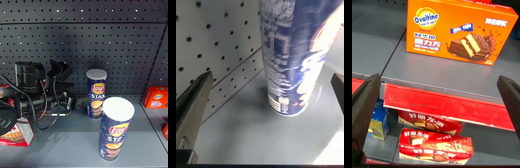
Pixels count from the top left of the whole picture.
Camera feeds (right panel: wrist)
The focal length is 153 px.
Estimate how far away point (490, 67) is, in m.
0.311
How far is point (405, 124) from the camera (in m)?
0.668
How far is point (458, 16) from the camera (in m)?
0.251
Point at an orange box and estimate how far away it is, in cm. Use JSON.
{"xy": [460, 32], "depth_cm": 27.0}
